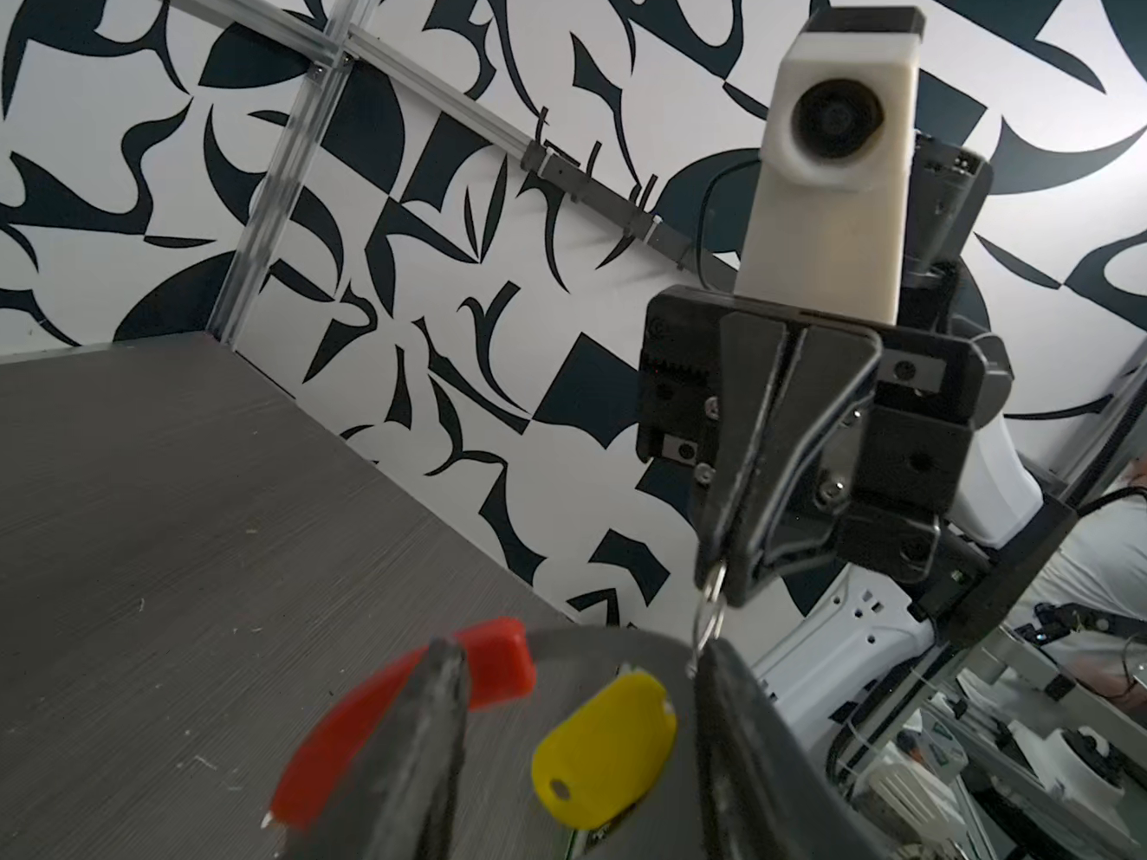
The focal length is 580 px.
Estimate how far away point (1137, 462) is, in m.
0.598
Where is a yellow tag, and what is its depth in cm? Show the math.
Location: (596, 761)
Opposite edges: (544, 805), (670, 704)
Apparent size = √((670 − 544)² + (805 − 704)²) = 161 px
Real size ≈ 3.1 cm
Distance from the camera = focal length × real size ÷ apparent size = 580 × 3.1 ÷ 161 = 11.2 cm
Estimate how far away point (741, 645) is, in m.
0.760
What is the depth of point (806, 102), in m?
0.146
